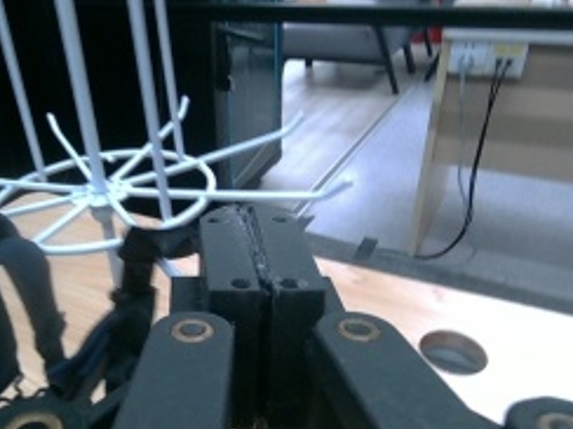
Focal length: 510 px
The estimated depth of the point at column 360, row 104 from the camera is 2987 mm.
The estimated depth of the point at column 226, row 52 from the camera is 1506 mm.
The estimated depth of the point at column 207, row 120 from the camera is 1502 mm.
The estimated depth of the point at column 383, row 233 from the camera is 1796 mm.
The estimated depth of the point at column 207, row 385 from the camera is 60 mm.
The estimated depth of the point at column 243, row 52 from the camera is 1629 mm.
